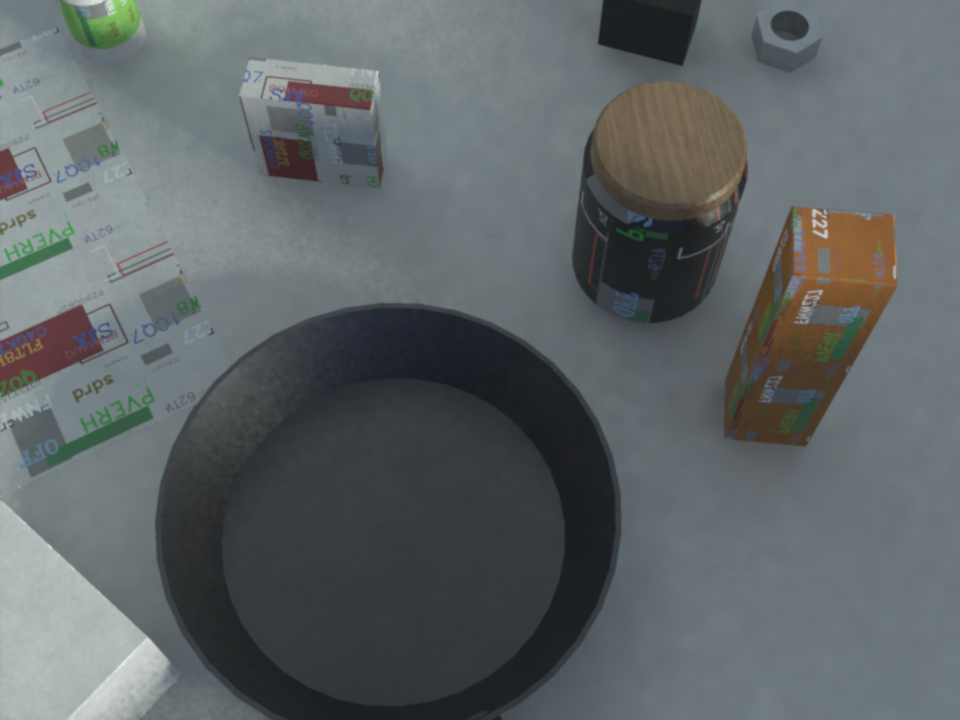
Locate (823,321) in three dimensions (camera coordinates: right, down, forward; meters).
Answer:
(0.159, -0.018, 0.619)

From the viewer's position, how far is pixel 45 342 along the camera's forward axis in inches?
30.69

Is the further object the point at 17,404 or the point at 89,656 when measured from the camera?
the point at 17,404

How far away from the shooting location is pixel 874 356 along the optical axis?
2.543ft

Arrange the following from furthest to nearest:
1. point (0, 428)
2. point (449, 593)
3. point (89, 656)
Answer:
point (0, 428), point (449, 593), point (89, 656)

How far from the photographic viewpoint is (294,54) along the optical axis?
34.35 inches

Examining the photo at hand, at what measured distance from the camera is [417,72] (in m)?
0.866

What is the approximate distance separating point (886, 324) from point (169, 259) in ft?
1.405

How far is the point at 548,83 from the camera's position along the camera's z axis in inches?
33.94

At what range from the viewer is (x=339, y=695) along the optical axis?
2.249ft

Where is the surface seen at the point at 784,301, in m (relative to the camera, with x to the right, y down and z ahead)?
(0.138, -0.027, 0.606)

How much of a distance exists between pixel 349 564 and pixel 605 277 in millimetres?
213

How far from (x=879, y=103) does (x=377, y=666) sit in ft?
1.561

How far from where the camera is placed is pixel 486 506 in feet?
2.397

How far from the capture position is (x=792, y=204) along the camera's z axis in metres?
0.821

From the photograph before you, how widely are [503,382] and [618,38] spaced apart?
262 millimetres

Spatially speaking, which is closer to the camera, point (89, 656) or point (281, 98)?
point (89, 656)
